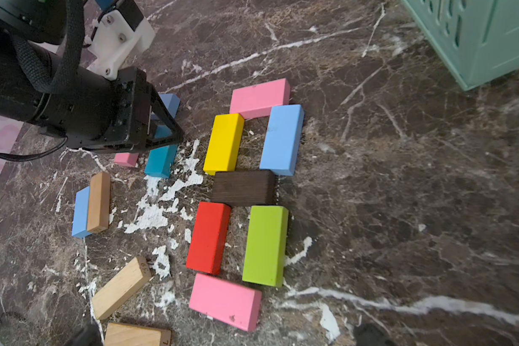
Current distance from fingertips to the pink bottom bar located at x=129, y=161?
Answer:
Straight-line range from the fingertips to the pink bottom bar located at x=129, y=161: 312 millimeters.
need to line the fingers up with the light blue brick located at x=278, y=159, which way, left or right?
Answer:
In this image, the light blue brick located at x=278, y=159 sits on the gripper's right.
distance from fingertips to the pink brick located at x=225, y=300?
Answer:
Straight-line range from the fingertips to the pink brick located at x=225, y=300: 148 millimeters.
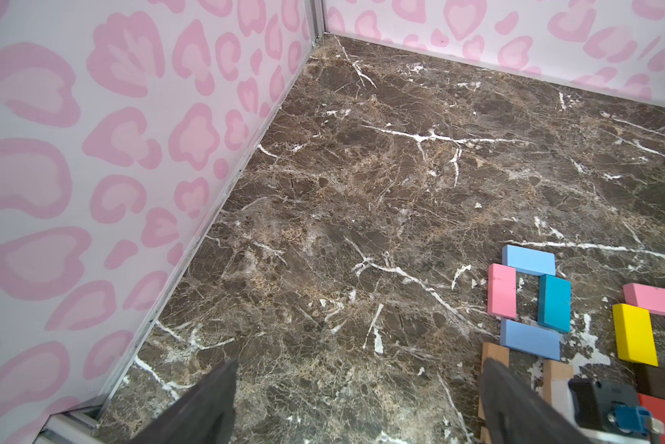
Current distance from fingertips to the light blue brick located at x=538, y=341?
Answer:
Straight-line range from the fingertips to the light blue brick located at x=538, y=341: 302 millimeters.
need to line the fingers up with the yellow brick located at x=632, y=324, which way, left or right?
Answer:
In this image, the yellow brick located at x=632, y=324 sits on the gripper's right.
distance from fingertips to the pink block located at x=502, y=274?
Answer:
Straight-line range from the fingertips to the pink block located at x=502, y=274: 299 millimeters.
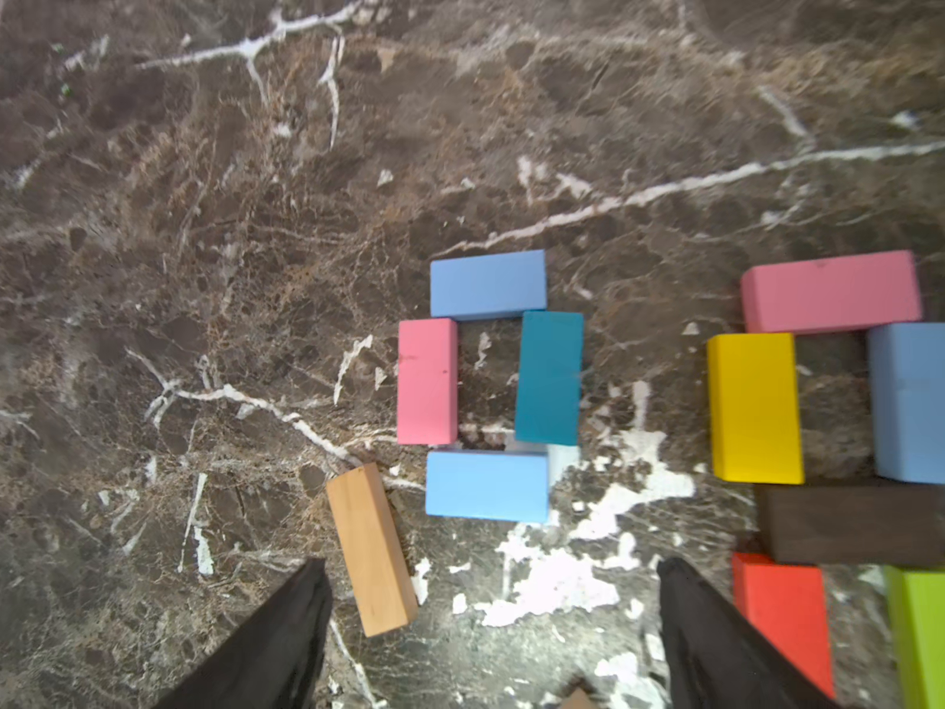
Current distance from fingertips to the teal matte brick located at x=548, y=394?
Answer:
Straight-line range from the fingertips to the teal matte brick located at x=548, y=394: 106 millimeters.
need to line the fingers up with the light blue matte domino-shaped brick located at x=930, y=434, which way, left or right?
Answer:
In this image, the light blue matte domino-shaped brick located at x=930, y=434 sits on the gripper's right.
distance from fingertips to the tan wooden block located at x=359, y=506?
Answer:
Straight-line range from the fingertips to the tan wooden block located at x=359, y=506: 131 millimeters.
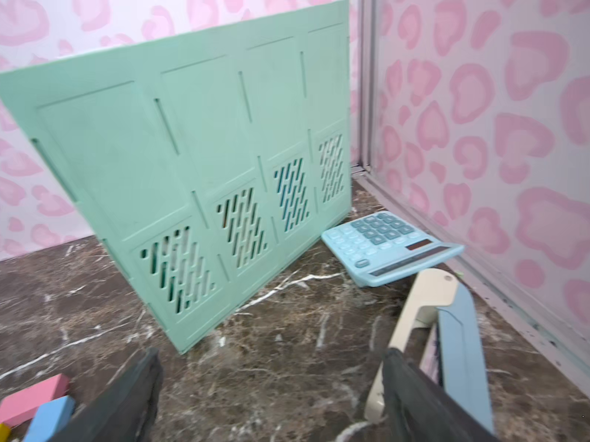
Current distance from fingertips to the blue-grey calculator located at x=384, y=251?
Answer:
Straight-line range from the fingertips to the blue-grey calculator located at x=384, y=251: 269 millimeters.
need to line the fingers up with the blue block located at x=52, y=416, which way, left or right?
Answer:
In this image, the blue block located at x=52, y=416 sits on the gripper's left.
